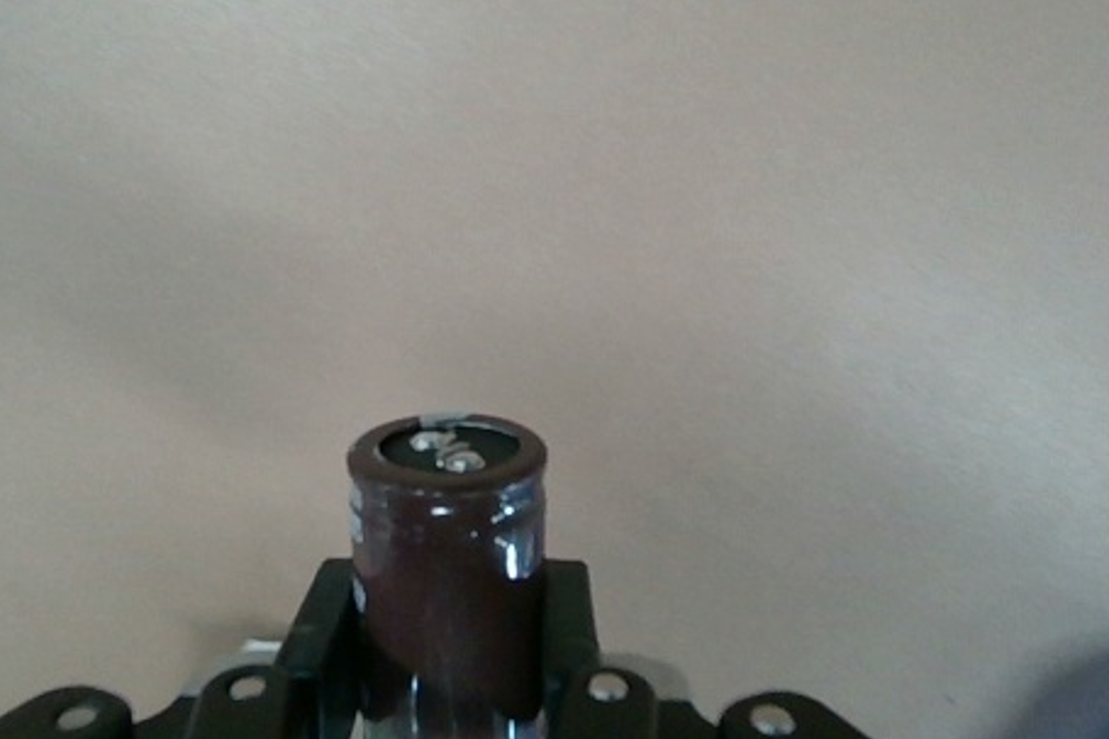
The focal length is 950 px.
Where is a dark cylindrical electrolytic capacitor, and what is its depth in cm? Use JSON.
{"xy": [444, 486], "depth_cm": 12.9}
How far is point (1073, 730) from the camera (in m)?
0.290
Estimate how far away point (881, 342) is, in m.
0.274
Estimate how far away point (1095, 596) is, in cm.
28.5
